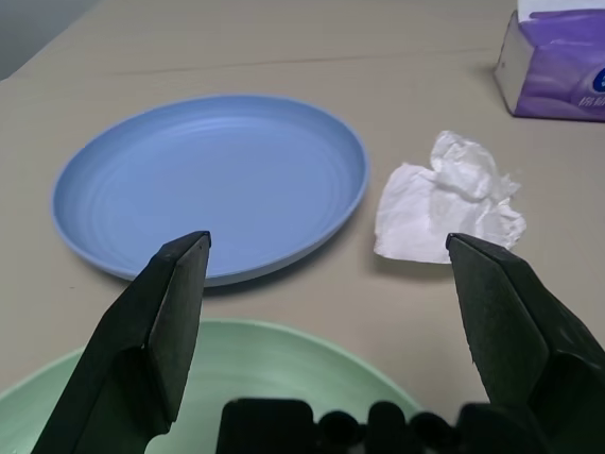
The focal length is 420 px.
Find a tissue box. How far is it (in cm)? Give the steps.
Position in the image: (563, 61)
Edges: (561, 12), (561, 118)
Apparent size = 118 - 12 = 106 px
Physical size ~ 7.8 cm
Distance = focal length * physical size / apparent size = 420 * 7.8 / 106 = 30.9 cm
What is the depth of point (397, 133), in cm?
32.1
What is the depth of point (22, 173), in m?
0.305
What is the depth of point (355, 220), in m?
0.245
